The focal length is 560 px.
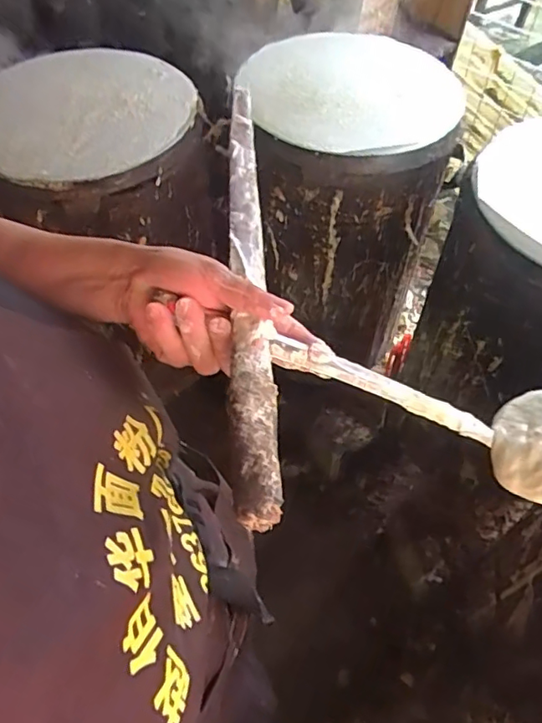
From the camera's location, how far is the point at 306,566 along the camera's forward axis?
134.4cm

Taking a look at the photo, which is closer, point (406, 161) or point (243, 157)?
point (243, 157)

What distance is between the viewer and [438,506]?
117.5 cm

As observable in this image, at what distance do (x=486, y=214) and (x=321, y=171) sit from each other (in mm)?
245

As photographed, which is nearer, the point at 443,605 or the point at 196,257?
the point at 196,257

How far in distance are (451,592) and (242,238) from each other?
3.579 ft

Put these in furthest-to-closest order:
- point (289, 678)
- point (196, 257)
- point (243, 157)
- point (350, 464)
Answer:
point (350, 464) > point (289, 678) > point (243, 157) > point (196, 257)

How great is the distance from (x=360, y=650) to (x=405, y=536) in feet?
0.889

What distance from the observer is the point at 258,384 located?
0.337 m

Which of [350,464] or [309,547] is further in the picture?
[350,464]

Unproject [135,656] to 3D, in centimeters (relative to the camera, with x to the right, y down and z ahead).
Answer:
(-6.6, 14.4, 27.2)

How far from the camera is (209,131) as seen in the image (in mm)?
1033

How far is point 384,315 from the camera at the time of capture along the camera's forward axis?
1.176 m

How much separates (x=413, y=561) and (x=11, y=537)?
1.109 meters

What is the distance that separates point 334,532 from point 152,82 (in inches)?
41.24

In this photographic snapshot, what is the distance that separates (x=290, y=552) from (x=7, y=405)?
1196 mm

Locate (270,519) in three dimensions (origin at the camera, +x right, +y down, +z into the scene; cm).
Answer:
(0.0, 8.3, 29.5)

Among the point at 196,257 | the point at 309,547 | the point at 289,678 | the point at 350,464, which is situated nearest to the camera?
the point at 196,257

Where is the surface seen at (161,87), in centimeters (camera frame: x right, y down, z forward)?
(-18.2, -45.6, 92.8)

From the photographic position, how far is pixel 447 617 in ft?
4.001

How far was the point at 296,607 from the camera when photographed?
1.298 metres

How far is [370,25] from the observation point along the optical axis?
115.9cm

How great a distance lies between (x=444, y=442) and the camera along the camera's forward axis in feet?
3.643
